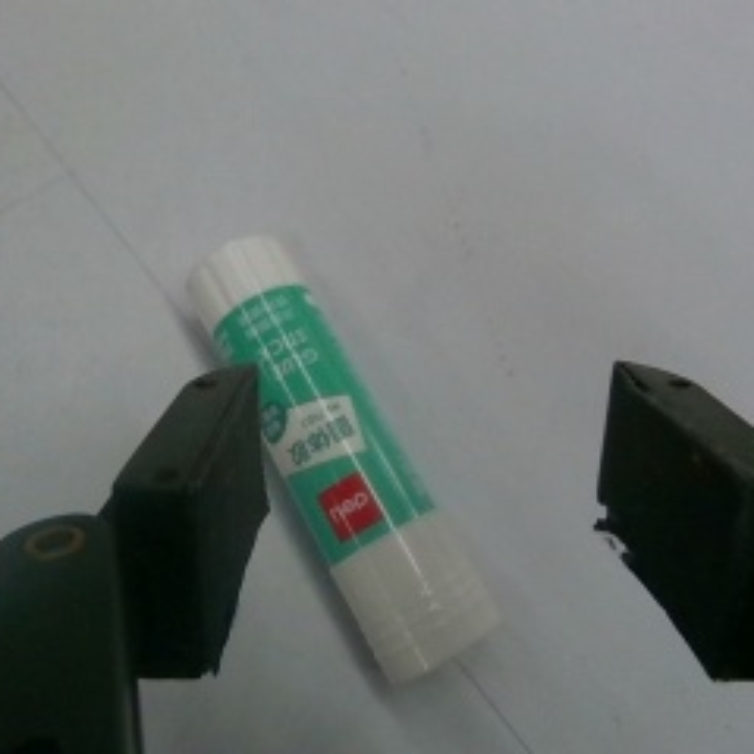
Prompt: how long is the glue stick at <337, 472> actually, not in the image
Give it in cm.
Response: 9.6

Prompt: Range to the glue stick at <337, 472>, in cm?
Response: 13.7

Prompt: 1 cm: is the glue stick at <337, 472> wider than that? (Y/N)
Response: Y.

